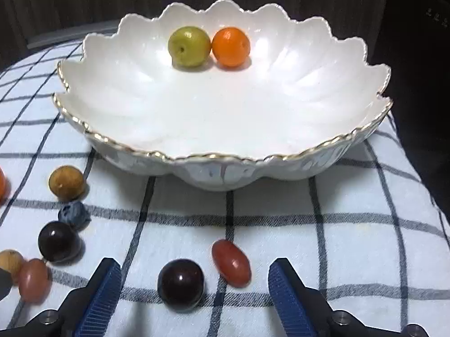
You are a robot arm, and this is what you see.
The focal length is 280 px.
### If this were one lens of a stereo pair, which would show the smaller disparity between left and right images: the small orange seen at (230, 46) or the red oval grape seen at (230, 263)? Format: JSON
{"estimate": "the small orange"}

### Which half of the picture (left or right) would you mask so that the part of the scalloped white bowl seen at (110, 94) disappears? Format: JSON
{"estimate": "left"}

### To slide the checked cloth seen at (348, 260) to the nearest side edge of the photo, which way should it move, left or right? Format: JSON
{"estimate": "right"}

